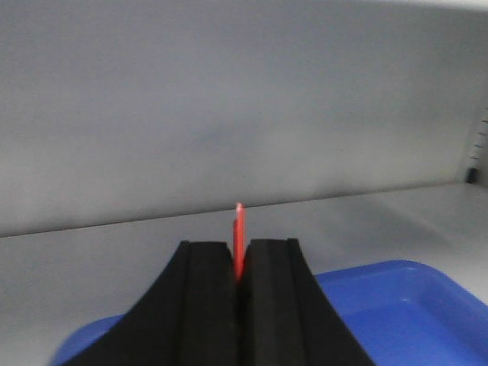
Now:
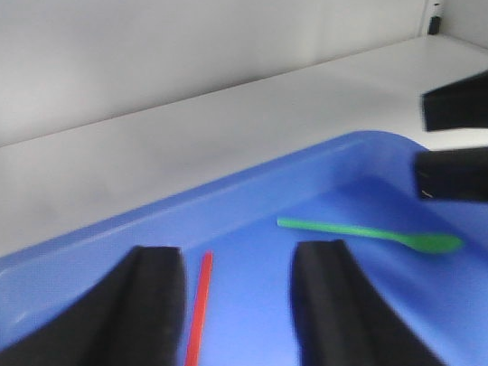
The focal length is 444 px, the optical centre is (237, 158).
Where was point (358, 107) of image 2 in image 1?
[398, 238]
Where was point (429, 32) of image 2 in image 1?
[467, 181]
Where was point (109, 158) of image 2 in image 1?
hidden
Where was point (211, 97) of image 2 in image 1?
[269, 208]
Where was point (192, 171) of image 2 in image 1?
hidden
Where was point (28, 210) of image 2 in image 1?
[115, 280]
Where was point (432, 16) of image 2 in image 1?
[470, 167]
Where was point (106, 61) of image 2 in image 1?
[192, 166]
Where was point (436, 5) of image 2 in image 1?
[473, 159]
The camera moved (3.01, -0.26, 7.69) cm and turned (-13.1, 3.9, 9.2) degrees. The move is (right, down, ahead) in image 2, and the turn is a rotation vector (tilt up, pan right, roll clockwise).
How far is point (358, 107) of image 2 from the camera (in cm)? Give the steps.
Match in image 1: (398, 238)
Lens distortion: small
With the camera's turn undone = (398, 238) rotated by (13.1, -3.9, -9.2) degrees = (366, 112)
Parallax in x = 366 - 358 = 8 px, too small to triangulate
Estimated depth ~ 45.3 cm
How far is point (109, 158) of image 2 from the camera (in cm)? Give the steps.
Match in image 1: hidden, so can't triangulate
Estimated depth ~ 38.5 cm
